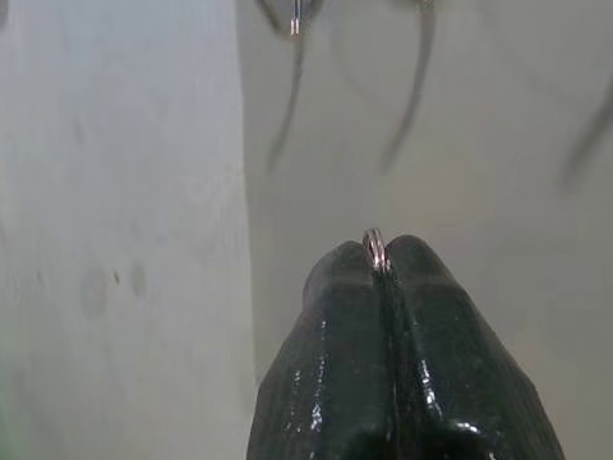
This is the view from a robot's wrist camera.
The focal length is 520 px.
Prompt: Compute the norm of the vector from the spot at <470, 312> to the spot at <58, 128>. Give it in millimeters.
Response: around 439mm

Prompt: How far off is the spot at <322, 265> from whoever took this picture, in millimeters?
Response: around 88mm

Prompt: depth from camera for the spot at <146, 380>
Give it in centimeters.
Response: around 38.0cm

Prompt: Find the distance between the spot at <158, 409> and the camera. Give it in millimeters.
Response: around 370mm

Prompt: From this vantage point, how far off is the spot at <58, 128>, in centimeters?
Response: around 43.5cm

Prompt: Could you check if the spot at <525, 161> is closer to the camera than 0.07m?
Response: nope

